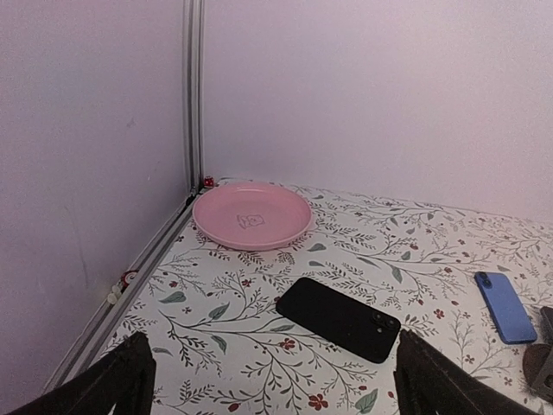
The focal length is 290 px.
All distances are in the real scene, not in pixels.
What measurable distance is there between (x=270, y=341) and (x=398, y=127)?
464 mm

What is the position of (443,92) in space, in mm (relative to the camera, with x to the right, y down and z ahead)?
(336, -219, 489)

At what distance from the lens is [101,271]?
1.198 ft

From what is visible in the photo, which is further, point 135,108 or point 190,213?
point 190,213

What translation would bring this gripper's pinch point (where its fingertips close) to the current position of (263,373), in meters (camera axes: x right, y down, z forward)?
(-0.011, 0.119, 0.169)

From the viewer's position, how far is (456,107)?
1.631ft

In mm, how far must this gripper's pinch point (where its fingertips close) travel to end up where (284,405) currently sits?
196

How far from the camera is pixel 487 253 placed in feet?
1.471

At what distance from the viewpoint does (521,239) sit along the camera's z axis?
49.4 centimetres

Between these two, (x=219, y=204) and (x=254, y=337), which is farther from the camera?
(x=219, y=204)

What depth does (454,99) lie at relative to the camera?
19.32 inches

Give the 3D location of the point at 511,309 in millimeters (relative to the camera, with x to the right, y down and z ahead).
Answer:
(355, 157, 320)

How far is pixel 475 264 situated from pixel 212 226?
18.02 inches

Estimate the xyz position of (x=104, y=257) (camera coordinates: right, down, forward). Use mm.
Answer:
(-243, 77, 370)

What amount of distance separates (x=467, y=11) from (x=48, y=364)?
87.4cm

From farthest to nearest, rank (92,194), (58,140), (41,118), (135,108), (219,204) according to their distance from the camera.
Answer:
(219,204)
(135,108)
(92,194)
(58,140)
(41,118)

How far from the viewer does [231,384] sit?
250 mm

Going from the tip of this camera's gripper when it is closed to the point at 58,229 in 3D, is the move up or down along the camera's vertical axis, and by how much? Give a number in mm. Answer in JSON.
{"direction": "up", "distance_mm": 22}

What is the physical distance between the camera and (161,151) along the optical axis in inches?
19.77

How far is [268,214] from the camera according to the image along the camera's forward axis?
516mm

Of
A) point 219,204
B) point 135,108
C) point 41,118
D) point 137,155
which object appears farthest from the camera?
point 219,204

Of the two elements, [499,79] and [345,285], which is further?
[499,79]

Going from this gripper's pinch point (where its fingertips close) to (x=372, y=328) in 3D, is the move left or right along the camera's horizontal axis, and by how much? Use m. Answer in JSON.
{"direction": "right", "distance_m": 0.116}

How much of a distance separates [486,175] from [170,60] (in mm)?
705

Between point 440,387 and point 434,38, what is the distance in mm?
590

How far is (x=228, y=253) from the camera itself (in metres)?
0.428

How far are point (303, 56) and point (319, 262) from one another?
1.223 ft
